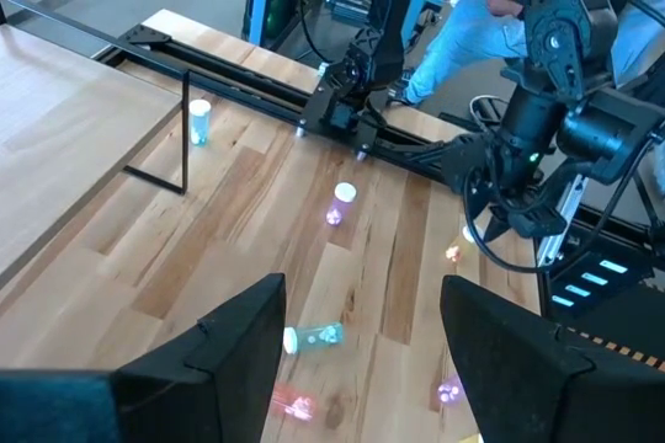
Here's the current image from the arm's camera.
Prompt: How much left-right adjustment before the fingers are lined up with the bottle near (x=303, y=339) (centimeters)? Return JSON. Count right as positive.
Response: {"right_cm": -4.5}

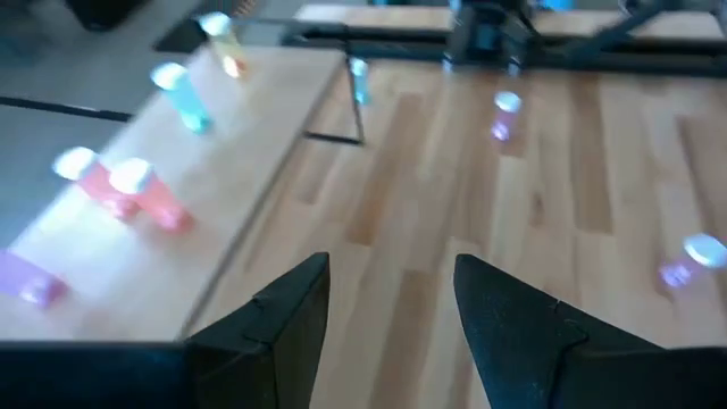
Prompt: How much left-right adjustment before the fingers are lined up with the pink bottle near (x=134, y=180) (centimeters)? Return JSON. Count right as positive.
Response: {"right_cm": -17.2}

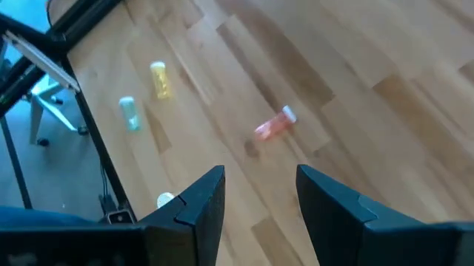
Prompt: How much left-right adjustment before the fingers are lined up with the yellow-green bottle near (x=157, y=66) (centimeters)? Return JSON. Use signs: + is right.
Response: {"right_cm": -17.0}

